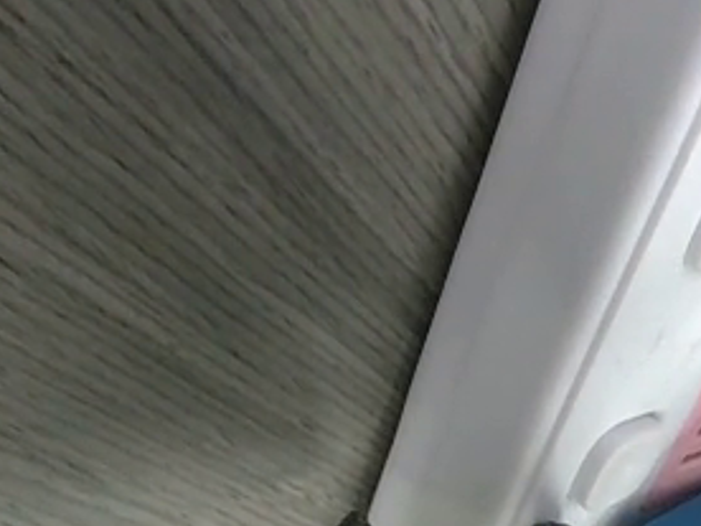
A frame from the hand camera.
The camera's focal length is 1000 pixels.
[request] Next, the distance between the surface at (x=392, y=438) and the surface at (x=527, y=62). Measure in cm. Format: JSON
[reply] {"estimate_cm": 6.9}
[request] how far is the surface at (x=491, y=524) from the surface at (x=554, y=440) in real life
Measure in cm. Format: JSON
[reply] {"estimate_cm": 1.8}
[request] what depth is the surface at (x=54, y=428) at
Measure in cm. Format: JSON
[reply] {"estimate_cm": 12.8}
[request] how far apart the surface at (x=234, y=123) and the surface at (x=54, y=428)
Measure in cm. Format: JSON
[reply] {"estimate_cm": 4.5}
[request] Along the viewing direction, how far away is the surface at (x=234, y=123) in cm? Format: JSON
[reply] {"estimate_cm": 11.7}
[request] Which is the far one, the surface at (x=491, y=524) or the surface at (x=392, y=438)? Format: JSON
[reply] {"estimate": "surface at (x=392, y=438)"}
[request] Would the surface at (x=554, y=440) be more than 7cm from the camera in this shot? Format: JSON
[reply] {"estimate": true}
